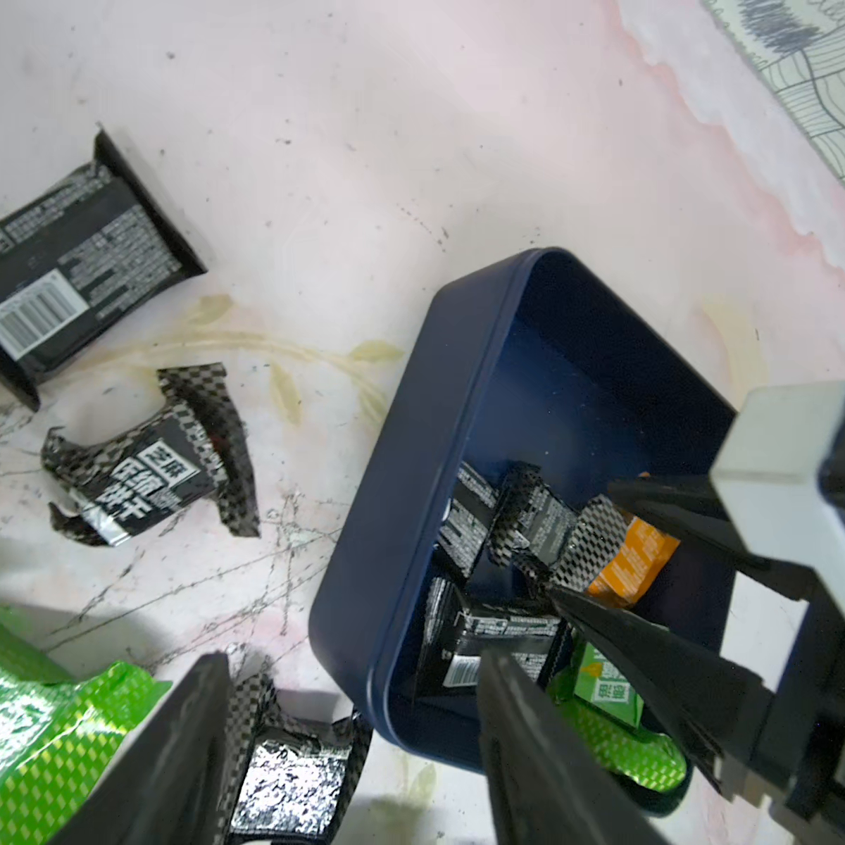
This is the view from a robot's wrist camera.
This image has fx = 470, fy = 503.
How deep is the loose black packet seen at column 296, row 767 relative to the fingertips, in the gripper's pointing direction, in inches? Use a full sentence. For the fingertips to be even with the loose black packet seen at column 296, row 767, the arm must advance 1.6 in.
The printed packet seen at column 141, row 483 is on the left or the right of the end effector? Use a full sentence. The printed packet seen at column 141, row 483 is positioned to the gripper's left.
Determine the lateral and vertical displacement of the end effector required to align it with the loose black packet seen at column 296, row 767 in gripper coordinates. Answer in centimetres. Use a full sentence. It's 2.2 cm left and 10.5 cm down in the gripper's frame.
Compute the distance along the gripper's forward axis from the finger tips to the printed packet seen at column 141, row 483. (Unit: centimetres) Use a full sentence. Moving straight along its axis, the tool tip reaches the level of the printed packet seen at column 141, row 483 after 6.5 cm.
